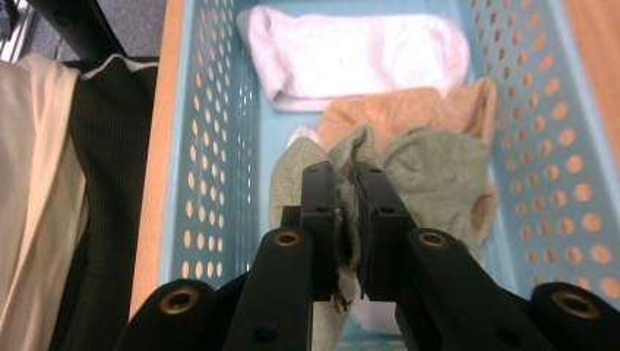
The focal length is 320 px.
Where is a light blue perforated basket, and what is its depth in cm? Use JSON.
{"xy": [552, 243], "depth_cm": 17.9}
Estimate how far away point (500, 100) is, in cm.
21.9
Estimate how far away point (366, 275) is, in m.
0.081
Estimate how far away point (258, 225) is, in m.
0.225
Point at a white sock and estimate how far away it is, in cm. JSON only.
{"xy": [326, 57], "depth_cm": 24.8}
